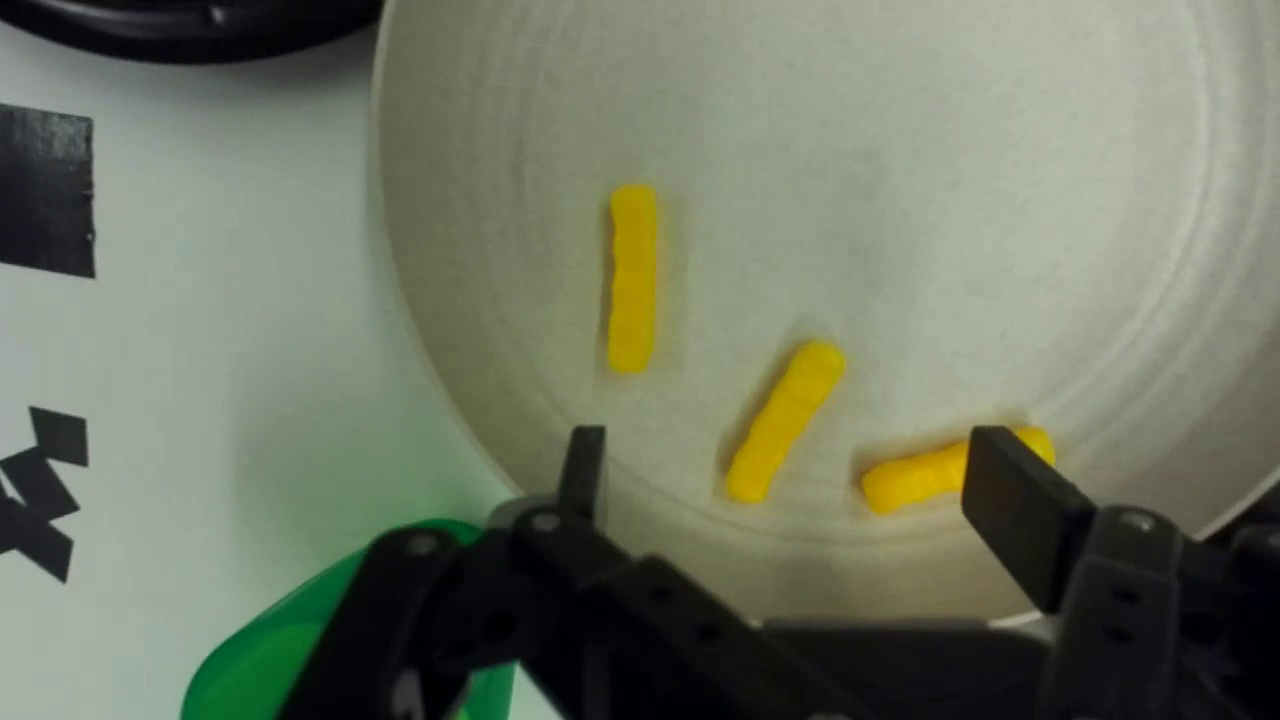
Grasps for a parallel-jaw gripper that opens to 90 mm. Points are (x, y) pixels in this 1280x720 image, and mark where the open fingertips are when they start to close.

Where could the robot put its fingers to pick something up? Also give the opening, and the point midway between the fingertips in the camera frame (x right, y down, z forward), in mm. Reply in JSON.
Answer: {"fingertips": [[579, 275], [694, 279]], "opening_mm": 34, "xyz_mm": [-2, -25, 215]}

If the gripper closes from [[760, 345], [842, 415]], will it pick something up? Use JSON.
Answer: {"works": true}

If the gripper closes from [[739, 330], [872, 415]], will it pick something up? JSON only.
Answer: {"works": true}

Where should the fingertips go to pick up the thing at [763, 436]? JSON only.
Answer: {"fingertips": [[727, 387], [828, 443]]}

